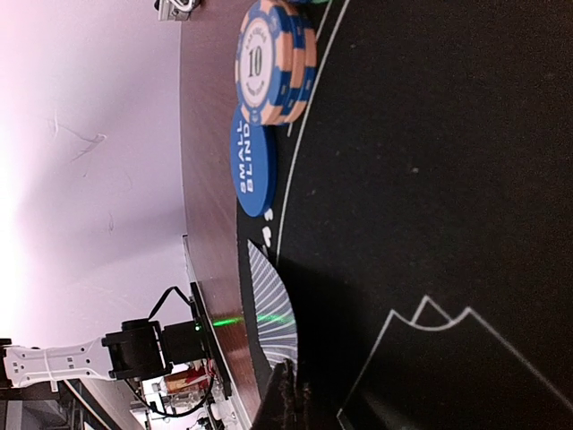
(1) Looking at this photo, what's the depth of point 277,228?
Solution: Approximately 11.1 centimeters
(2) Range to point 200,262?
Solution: Approximately 36.9 centimeters
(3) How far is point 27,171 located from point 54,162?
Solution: Approximately 5.6 centimeters
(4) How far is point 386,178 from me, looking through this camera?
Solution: Approximately 5.7 centimeters
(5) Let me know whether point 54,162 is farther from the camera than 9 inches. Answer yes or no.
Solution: Yes
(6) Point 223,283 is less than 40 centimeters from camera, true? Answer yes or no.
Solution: Yes
